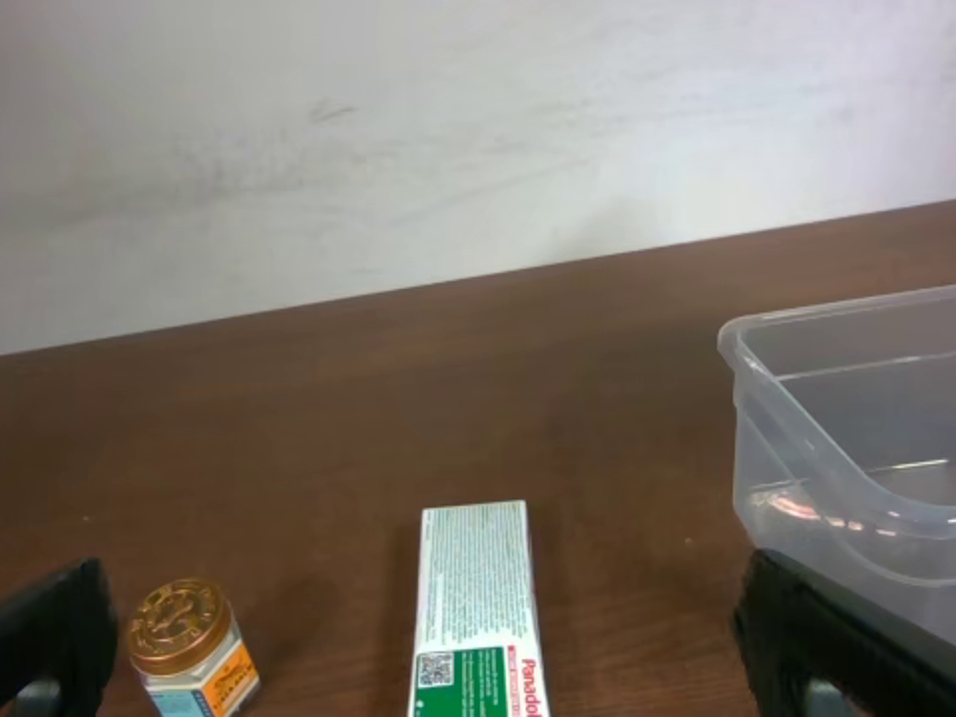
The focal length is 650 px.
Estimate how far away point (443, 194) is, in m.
0.592
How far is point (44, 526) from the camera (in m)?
0.394
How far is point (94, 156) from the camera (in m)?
0.558
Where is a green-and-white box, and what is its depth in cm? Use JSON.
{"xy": [477, 658], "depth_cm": 24.2}
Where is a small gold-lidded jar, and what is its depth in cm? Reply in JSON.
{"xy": [188, 654], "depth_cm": 23.8}
